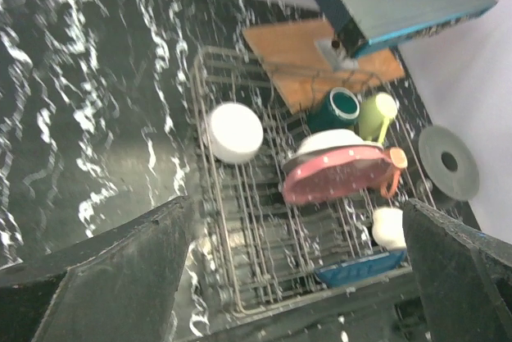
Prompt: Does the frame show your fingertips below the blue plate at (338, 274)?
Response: No

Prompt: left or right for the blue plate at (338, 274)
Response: Right

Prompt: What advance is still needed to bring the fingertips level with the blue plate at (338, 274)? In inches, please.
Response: 4.6 in

